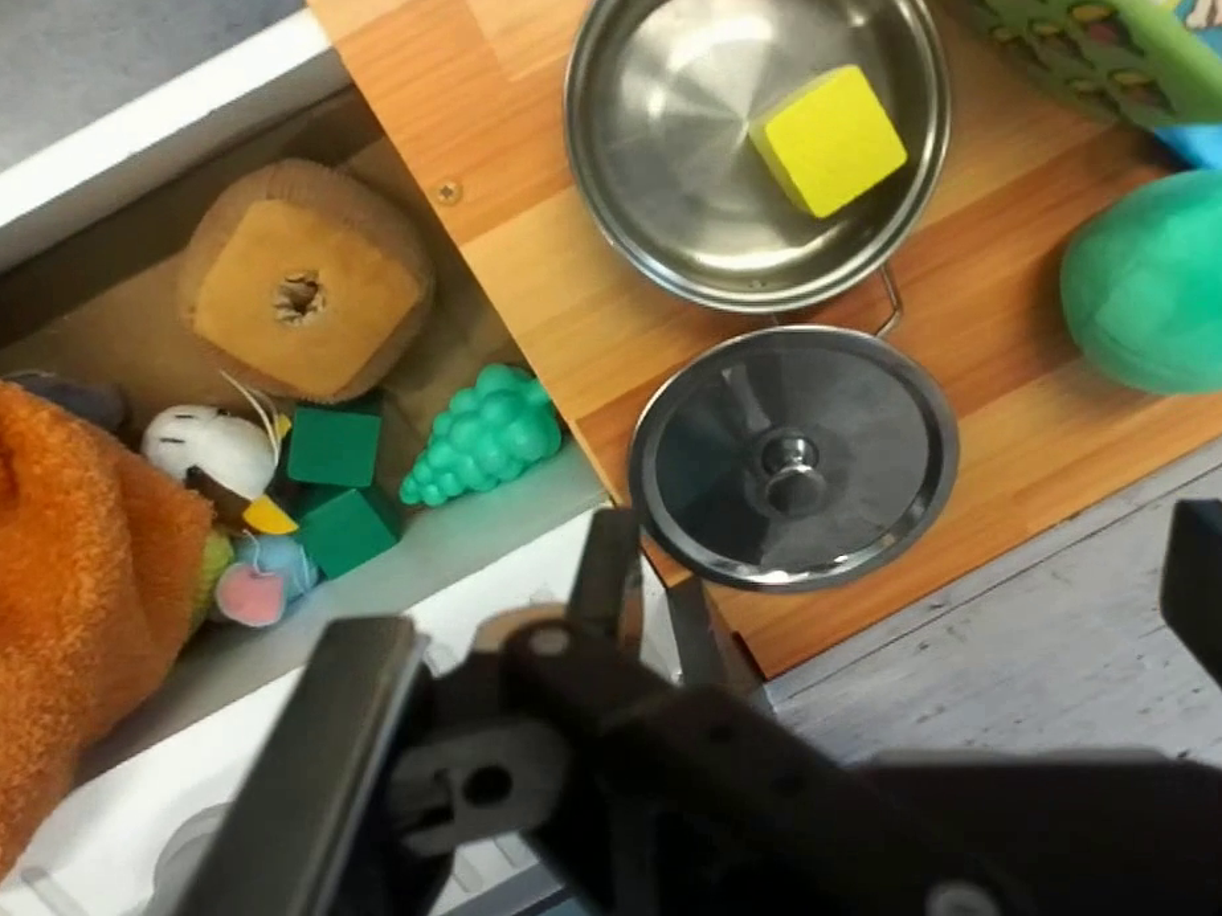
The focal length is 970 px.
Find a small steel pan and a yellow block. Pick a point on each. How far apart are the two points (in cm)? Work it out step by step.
Small steel pan: pixel (685, 216), depth ~ 27.3 cm
Yellow block: pixel (832, 142), depth ~ 25.2 cm
Offset in the image plane ~ 4.2 cm
Depth offset = 27.3 - 25.2 = 2.1 cm
Straight-line distance = sqrt(offset in the image plane**2 + depth offset**2) = sqrt(4.2**2 + 2.1**2) = 4.7 cm
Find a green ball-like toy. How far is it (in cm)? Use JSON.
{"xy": [1189, 281], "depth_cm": 25.0}
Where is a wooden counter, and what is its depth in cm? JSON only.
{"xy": [1029, 478], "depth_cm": 31.7}
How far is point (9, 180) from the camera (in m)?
0.269
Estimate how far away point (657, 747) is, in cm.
9.1
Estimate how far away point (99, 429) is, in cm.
31.5
